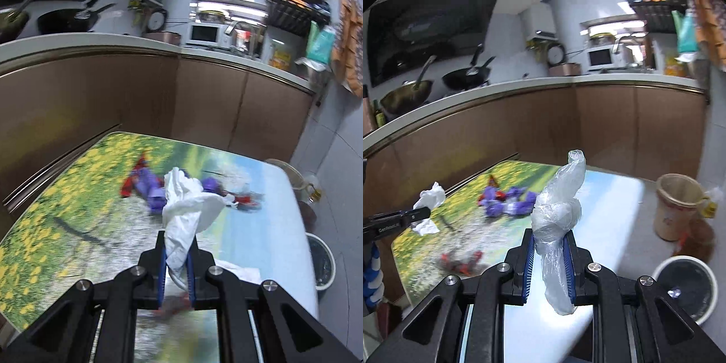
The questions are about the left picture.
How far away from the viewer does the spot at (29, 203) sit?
37.2 centimetres
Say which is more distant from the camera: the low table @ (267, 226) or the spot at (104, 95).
the spot at (104, 95)
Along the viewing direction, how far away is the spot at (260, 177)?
44.9 centimetres
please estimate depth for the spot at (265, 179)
44.9 centimetres
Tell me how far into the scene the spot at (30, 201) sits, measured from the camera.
37.5 centimetres
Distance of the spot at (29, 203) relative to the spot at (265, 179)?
67.1 centimetres
